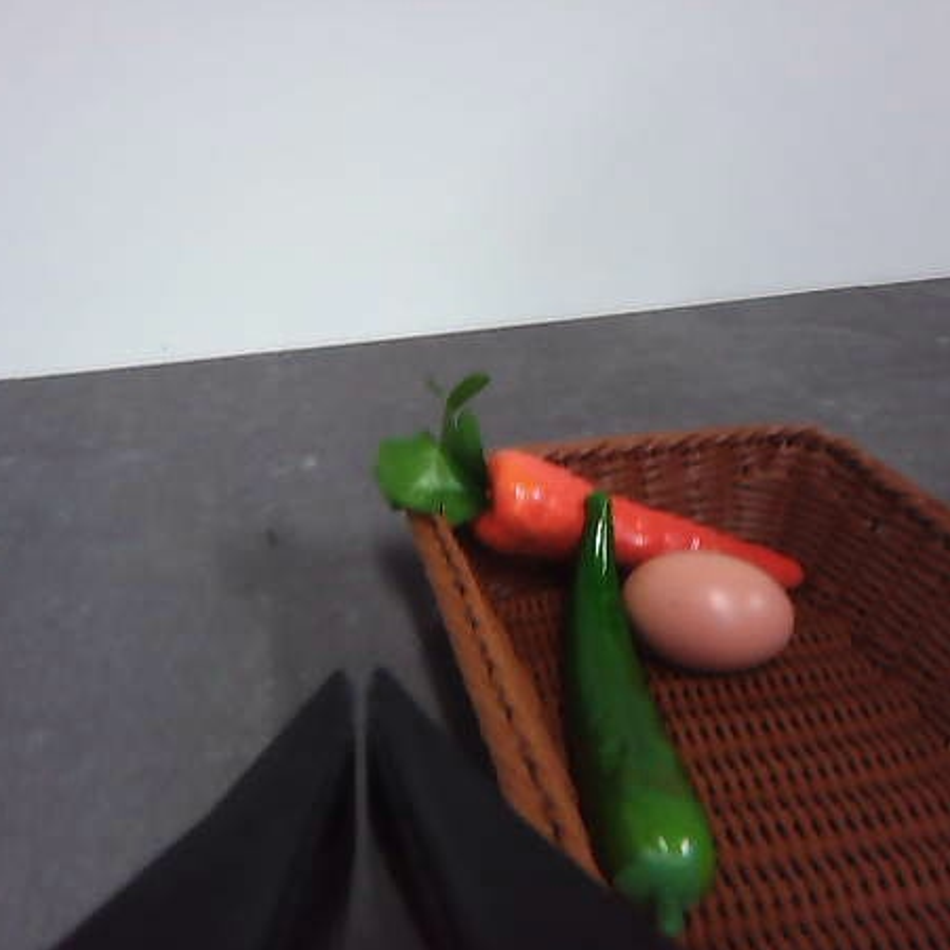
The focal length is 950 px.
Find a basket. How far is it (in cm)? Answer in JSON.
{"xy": [854, 765], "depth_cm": 32.1}
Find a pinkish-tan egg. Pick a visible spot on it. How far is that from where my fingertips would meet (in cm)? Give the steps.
Where the fingertips would meet: pixel (368, 696), depth ≈ 12.3 cm
Pinkish-tan egg: pixel (704, 607), depth ≈ 34.4 cm
Ahead = object depth - fingertip depth = 34.4 - 12.3 = 22.1 cm
Right of the fingertips ≈ 12.2 cm
Down from the fingertips ≈ 2.1 cm
Total distance = √(ahead² + right² + down²) = √(22.1² + 12.2² + 2.1²) = 25.3 cm
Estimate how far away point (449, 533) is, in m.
0.365
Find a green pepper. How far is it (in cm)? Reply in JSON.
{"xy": [647, 824], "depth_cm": 26.2}
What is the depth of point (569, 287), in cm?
78.3
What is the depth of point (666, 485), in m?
0.435
